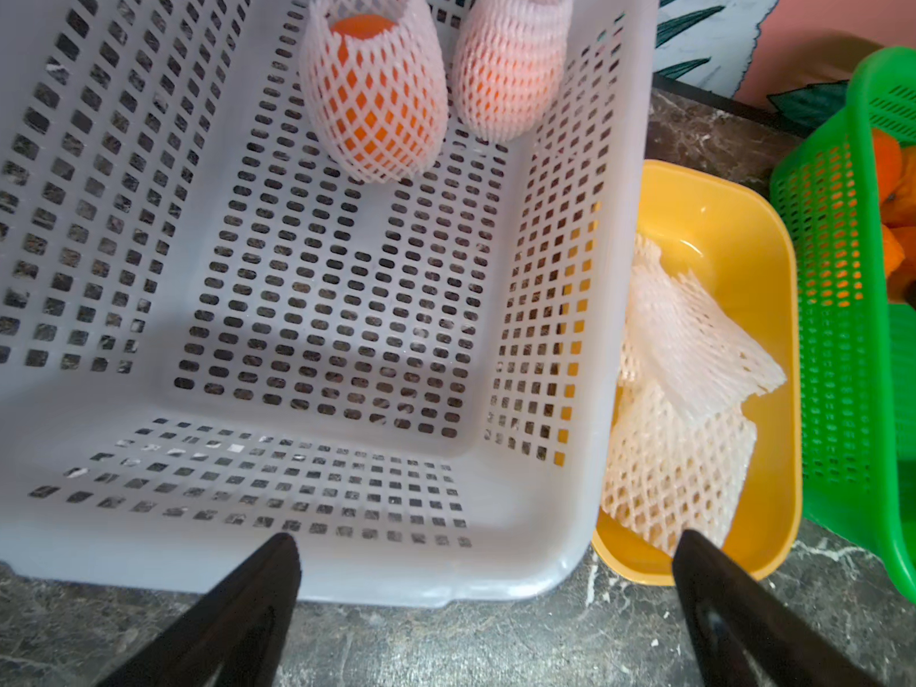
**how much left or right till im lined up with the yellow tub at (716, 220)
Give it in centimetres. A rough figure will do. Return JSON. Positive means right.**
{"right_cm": 18}

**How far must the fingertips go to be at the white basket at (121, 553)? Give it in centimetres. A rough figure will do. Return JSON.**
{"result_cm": 13}

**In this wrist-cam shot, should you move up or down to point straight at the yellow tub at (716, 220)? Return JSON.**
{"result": "up"}

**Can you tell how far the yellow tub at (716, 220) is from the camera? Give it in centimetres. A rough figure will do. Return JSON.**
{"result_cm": 30}

